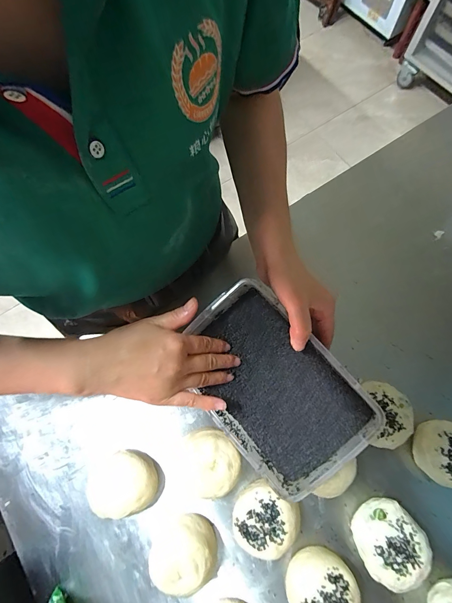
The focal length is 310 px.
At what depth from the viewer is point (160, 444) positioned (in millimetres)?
425

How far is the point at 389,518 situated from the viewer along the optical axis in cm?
35.6

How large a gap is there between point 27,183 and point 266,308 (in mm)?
257

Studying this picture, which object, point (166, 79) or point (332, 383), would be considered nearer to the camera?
point (166, 79)

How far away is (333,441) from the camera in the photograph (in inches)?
12.56

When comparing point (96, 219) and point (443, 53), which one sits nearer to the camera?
point (96, 219)

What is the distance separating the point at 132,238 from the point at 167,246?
0.06 m

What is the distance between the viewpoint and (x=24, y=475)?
0.42 meters

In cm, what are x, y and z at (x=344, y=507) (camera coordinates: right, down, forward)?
(15.5, 26.9, 39.8)

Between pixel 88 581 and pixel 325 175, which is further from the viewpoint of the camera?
pixel 325 175

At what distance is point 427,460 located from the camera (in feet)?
1.24

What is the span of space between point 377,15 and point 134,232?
2747mm

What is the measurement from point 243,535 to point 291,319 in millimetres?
264

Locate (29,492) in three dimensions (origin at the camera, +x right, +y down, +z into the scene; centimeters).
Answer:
(-26.4, 25.6, 41.0)

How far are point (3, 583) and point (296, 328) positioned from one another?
1.471 feet

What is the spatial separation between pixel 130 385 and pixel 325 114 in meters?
2.02

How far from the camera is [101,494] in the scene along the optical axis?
0.39m

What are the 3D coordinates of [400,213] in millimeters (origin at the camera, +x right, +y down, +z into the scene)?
(314, -158, 548)

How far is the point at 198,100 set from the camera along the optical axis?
0.676 ft

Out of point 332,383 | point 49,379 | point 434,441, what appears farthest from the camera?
point 434,441

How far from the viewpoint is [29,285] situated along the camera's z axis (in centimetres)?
26.7

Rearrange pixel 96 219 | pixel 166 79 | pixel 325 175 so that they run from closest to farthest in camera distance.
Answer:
pixel 166 79 < pixel 96 219 < pixel 325 175

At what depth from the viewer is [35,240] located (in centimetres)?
20.7
